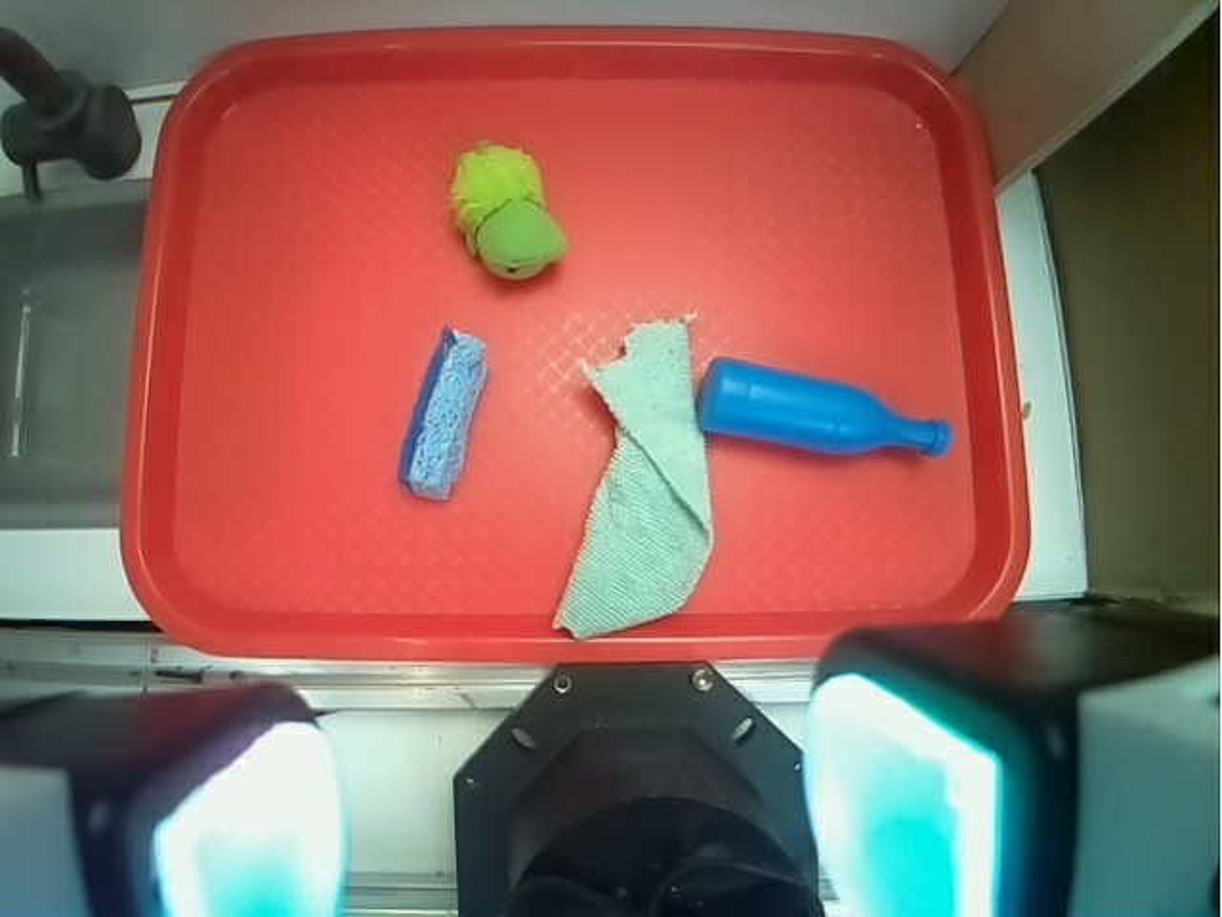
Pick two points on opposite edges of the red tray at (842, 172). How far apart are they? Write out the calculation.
Physical span ≈ 43.2 cm
Edge pixels: (136, 345), (1012, 345)
Span in pixels = 1012 - 136 = 876 px
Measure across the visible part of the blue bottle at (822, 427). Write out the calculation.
Physical span ≈ 3.4 cm
Edge pixels: (818, 454), (831, 380)
Span in pixels = sqrt((831 - 818)^2 + (454 - 380)^2) = 75 px
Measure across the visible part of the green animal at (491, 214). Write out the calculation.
Physical span ≈ 4.4 cm
Edge pixels: (458, 228), (542, 195)
Span in pixels = sqrt((542 - 458)^2 + (228 - 195)^2) = 90 px
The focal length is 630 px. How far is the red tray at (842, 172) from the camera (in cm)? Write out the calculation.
Depth = focal length * physical span / span in pixels = 630 * 43.2 / 876 = 31.1 cm
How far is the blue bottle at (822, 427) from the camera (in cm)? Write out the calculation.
Depth = focal length * physical span / span in pixels = 630 * 3.4 / 75 = 28.6 cm
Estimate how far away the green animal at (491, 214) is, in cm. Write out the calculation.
Depth = focal length * physical span / span in pixels = 630 * 4.4 / 90 = 30.8 cm
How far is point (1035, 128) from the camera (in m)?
0.277
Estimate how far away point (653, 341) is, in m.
0.303
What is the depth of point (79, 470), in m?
0.317
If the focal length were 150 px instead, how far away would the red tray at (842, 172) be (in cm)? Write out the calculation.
Depth = focal length * physical span / span in pixels = 150 * 43.2 / 876 = 7.4 cm
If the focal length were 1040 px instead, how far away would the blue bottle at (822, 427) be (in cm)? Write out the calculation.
Depth = focal length * physical span / span in pixels = 1040 * 3.4 / 75 = 47.1 cm
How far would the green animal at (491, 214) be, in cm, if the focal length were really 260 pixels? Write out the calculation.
Depth = focal length * physical span / span in pixels = 260 * 4.4 / 90 = 12.7 cm
